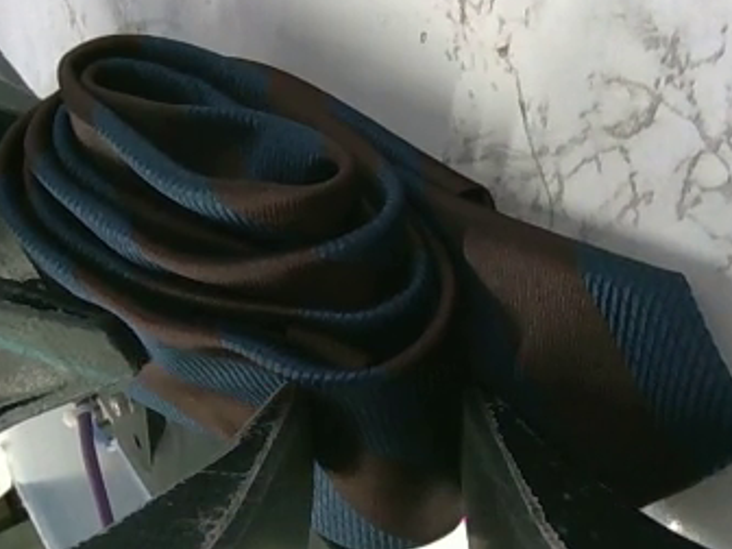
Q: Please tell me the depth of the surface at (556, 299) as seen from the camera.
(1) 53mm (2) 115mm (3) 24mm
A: 2
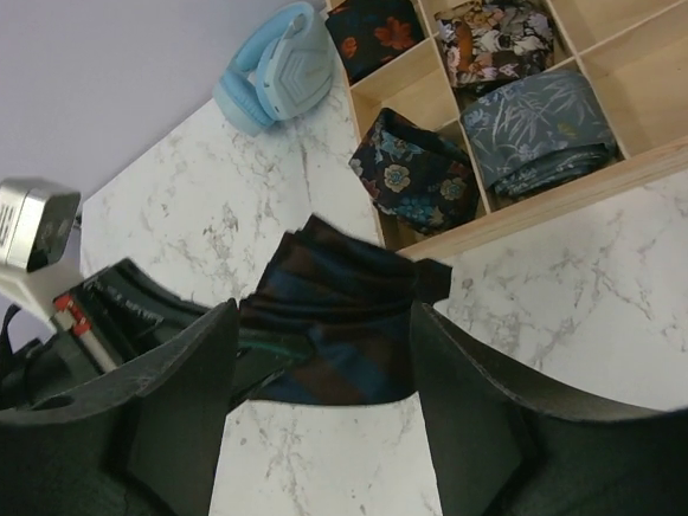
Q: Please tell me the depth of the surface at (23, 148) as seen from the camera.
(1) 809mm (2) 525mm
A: 1
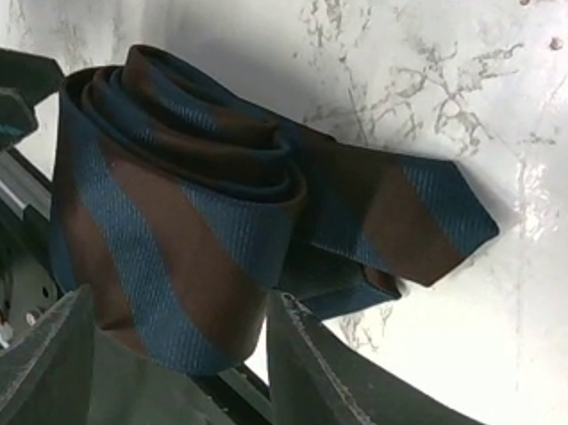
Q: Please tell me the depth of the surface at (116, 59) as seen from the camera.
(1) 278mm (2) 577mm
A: 1
